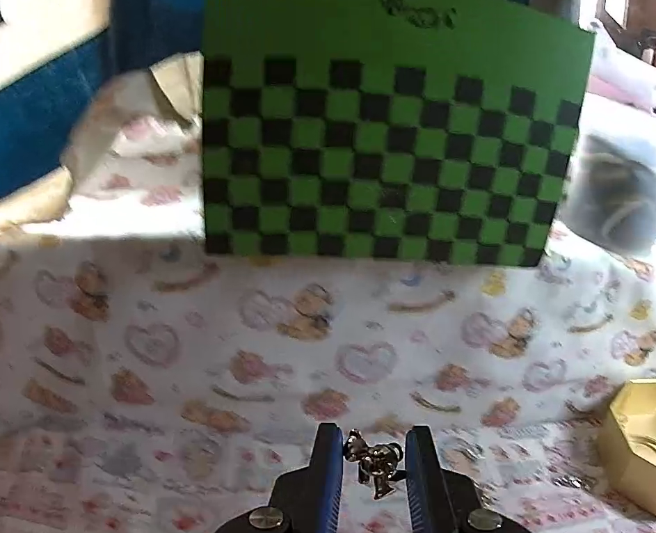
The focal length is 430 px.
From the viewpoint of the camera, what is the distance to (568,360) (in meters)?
0.271

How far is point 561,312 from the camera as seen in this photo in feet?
0.827

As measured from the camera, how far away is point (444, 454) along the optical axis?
0.266m

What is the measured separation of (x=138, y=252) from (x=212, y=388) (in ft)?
0.325

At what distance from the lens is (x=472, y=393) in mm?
276

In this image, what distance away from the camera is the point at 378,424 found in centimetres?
28.5

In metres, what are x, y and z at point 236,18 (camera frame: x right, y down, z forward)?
(-0.039, -0.102, 0.152)

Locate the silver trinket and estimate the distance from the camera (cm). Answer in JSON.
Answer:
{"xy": [374, 466], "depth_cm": 12.4}

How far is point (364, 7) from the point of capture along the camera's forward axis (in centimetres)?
15.2

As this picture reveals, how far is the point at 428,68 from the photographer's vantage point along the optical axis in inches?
6.47

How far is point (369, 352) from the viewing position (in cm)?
25.7

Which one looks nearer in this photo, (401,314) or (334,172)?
(334,172)

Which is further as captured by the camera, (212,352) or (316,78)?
(212,352)

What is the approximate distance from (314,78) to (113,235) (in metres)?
0.139

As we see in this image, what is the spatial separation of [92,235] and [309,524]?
210 mm

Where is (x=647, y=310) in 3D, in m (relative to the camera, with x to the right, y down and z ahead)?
(0.236, 0.025, 0.252)

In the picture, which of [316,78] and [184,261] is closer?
[316,78]

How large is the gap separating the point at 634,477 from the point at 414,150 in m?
0.262
